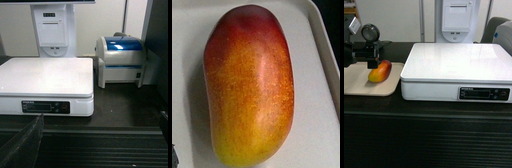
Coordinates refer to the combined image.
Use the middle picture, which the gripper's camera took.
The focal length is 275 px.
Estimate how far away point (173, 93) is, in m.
0.214
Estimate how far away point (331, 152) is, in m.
0.198
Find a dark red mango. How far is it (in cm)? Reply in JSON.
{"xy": [248, 86], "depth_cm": 16.1}
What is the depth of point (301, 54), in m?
0.234
